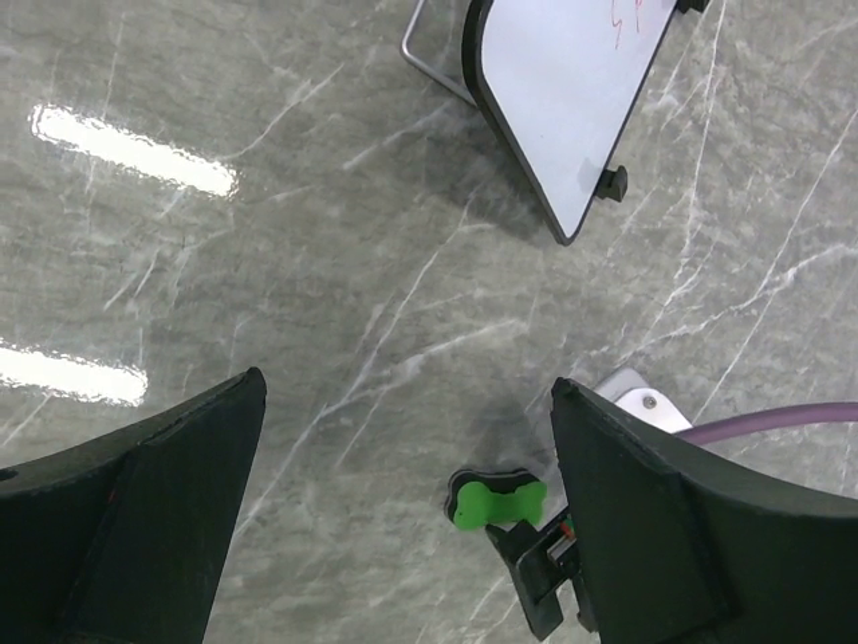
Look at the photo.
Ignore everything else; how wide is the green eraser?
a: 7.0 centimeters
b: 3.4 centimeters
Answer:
b
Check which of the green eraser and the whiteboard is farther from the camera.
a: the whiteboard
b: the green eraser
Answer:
b
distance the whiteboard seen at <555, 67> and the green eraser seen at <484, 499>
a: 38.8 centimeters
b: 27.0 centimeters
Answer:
b
